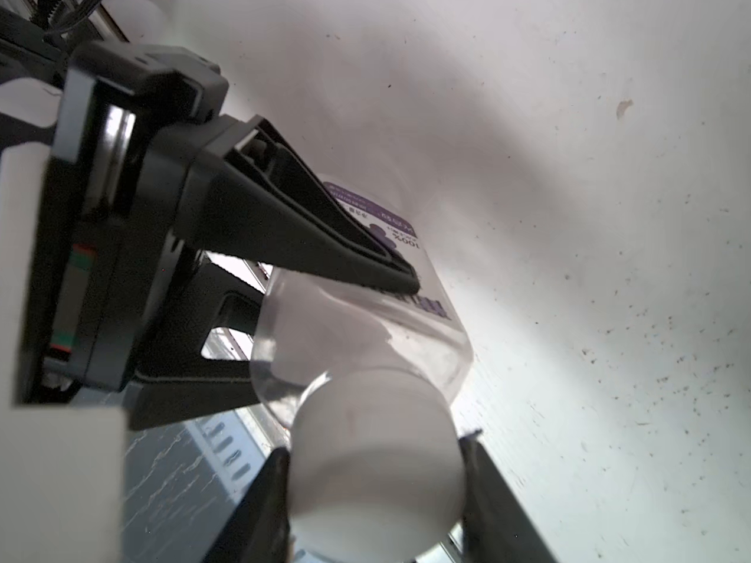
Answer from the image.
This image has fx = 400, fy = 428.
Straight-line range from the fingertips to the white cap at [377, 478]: 0.018 m.
